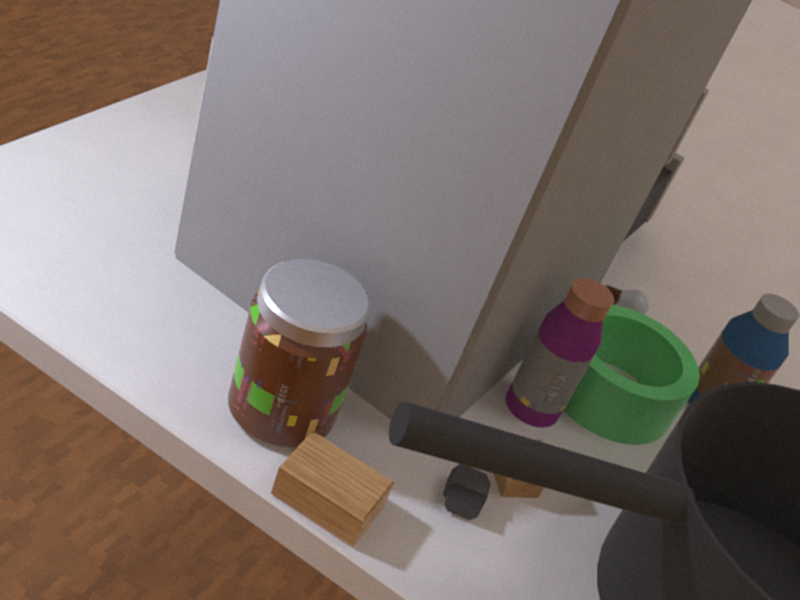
Pixel (x=389, y=252) is at a depth of 596 mm.
Looking through the camera, the bulb at (x=630, y=299) is about 820 mm away.
The segment joining pixel (x=389, y=252) and the jar at (x=298, y=351) has a length of 90 mm.
